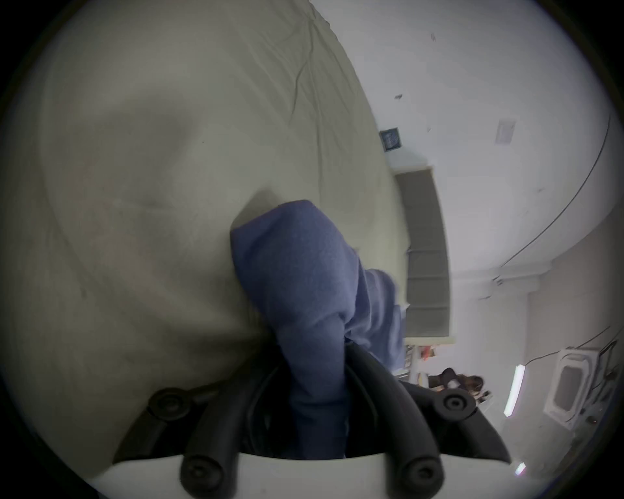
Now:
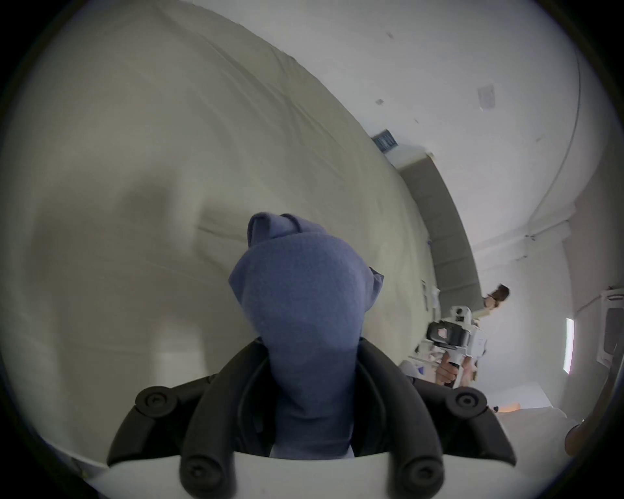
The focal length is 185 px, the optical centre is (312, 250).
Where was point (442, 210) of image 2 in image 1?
[428, 225]
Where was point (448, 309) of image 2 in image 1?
[412, 327]
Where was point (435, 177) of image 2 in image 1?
[429, 191]
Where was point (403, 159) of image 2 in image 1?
[402, 163]
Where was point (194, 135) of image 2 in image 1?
out of view
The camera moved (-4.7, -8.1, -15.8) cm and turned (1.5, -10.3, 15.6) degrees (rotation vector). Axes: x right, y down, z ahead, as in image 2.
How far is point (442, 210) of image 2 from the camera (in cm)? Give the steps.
In image 1: (428, 225)
Lens distortion: too large to triangulate
Depth ≈ 103.1 cm
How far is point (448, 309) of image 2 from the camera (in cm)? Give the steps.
In image 1: (412, 327)
Lens distortion: too large to triangulate
Depth ≈ 86.8 cm
